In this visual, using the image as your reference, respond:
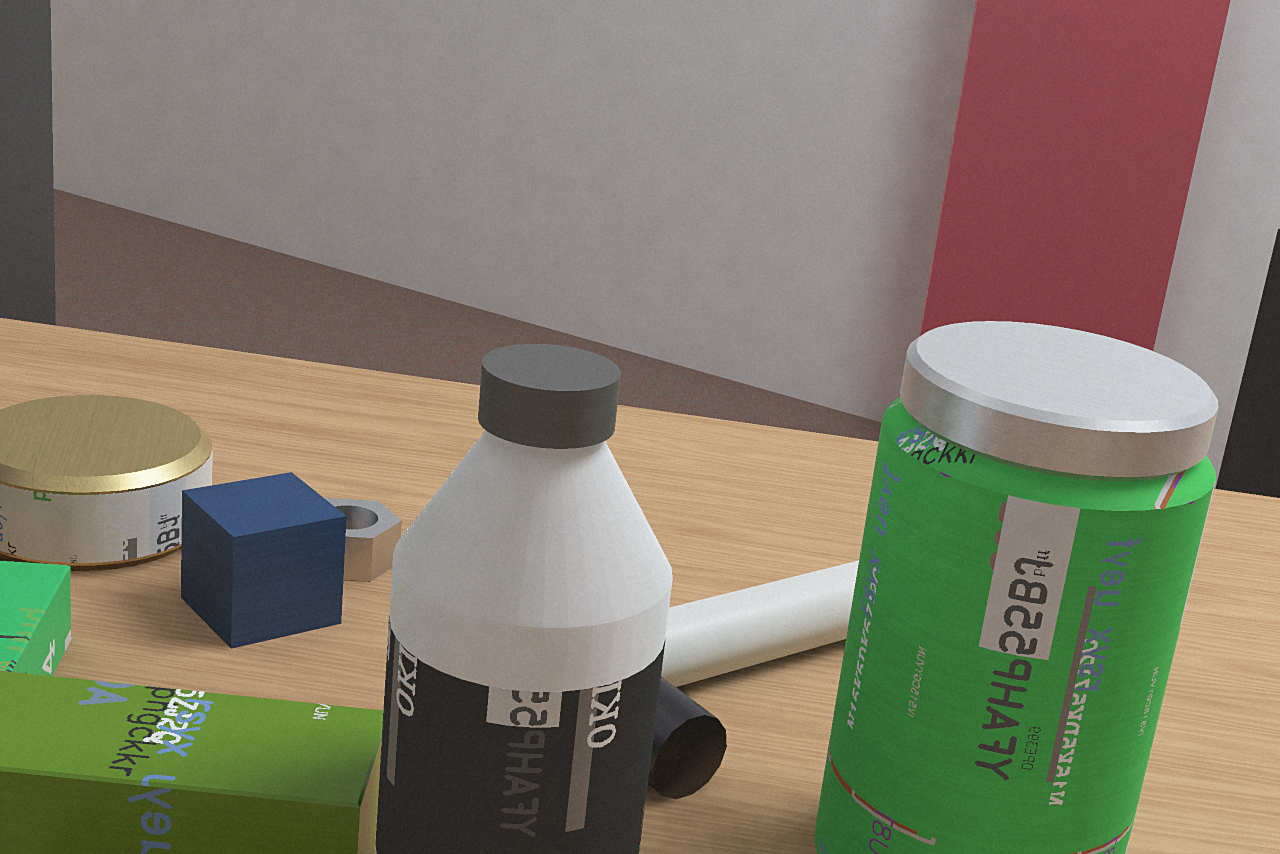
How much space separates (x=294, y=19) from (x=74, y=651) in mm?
2846

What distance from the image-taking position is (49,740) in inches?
16.70

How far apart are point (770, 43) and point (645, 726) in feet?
8.142

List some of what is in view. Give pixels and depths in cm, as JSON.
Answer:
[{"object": "jar", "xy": [1016, 594], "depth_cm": 40.7}, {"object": "cube", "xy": [262, 558], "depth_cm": 55.2}]

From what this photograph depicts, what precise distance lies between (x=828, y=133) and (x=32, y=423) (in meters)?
2.252

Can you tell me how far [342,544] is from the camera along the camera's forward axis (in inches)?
22.41

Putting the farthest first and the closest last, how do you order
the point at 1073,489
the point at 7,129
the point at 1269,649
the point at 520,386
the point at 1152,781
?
the point at 7,129 > the point at 1269,649 > the point at 1152,781 > the point at 1073,489 > the point at 520,386

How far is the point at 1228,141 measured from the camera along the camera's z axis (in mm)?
2467

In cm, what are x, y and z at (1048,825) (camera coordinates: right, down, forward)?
(10.0, 9.8, 42.9)

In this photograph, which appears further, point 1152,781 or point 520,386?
point 1152,781

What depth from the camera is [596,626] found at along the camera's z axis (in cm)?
36.9

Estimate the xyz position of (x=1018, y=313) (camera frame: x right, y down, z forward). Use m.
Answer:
(0.545, -0.163, 2.518)

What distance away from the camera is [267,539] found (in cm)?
55.1

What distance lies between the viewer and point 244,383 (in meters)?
0.778

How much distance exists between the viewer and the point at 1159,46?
2368mm

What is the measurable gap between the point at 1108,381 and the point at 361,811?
0.207 meters

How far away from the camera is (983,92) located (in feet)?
7.929

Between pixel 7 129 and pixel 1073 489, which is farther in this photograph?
pixel 7 129
